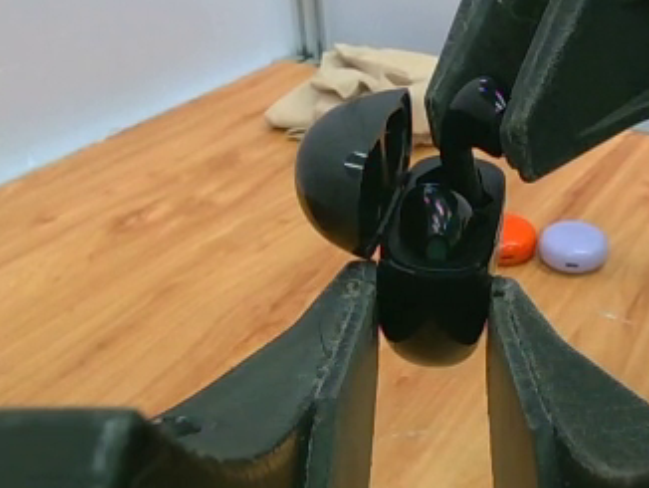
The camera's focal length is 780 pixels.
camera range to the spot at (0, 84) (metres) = 0.736
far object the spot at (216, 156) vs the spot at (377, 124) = spot at (216, 156)
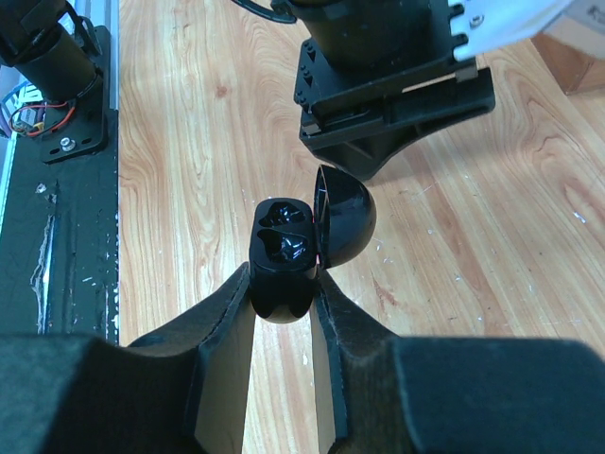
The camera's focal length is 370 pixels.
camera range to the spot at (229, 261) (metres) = 0.293
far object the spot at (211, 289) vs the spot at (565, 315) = spot at (211, 289)
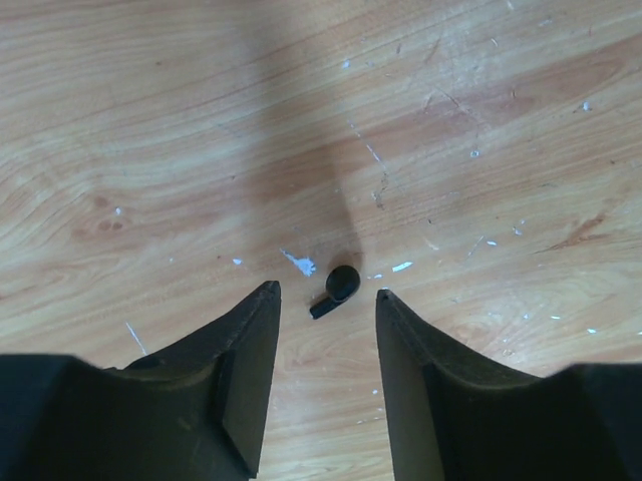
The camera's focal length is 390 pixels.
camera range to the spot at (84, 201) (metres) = 0.155
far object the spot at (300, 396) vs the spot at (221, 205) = spot at (300, 396)
